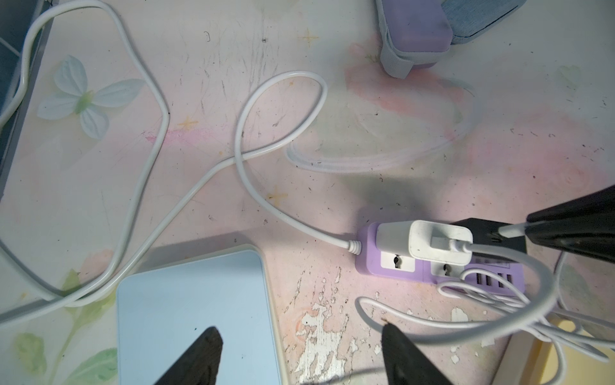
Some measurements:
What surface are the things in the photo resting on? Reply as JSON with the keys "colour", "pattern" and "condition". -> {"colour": "pale pink and white", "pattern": "flowers and leaves", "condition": "worn, with peeling patches"}
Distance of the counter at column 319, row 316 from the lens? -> approx. 21.9cm
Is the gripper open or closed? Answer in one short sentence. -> The gripper is open.
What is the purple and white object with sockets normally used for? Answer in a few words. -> Powering several electrical devices
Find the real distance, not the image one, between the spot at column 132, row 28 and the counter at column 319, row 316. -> approx. 40.4cm
